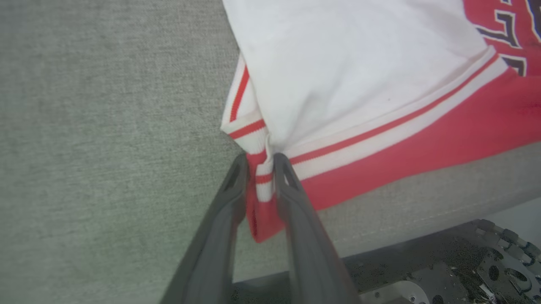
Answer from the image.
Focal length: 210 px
Prompt: At what distance from the camera does the garment at column 359, row 76 appear?
Response: 11 cm

Prompt: At what distance from the camera does pixel column 441, row 64 appear?
Response: 12 cm

Prompt: At what distance from the camera does pixel column 326, row 123 appear?
Response: 11 cm

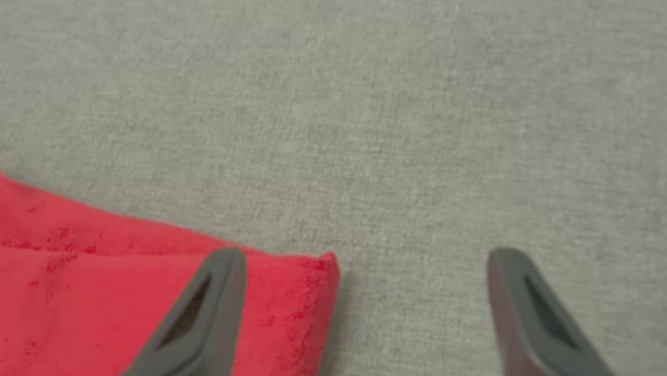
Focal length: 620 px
Prompt: At what distance from the camera does pixel column 99, row 339 appear?
Response: 19 cm

Prompt: At what distance from the camera does pixel column 163, row 369 appear?
Response: 8 cm

Prompt: At what distance from the camera does pixel column 224, row 281 appear?
Response: 10 cm

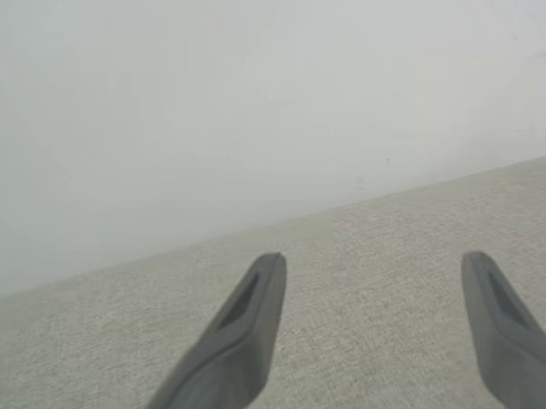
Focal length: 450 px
Prompt: At what distance from the camera does the plain white wall at column 173, row 57 appear?
Response: 45 cm

Prompt: At what distance from the camera does pixel column 531, row 20 appear?
Response: 51 cm

Prompt: At what distance from the camera does pixel column 279, row 5 appear?
Response: 45 cm

